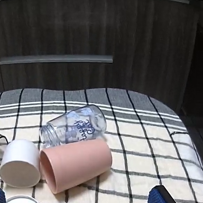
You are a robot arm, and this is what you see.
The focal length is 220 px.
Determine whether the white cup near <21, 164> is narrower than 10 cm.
yes
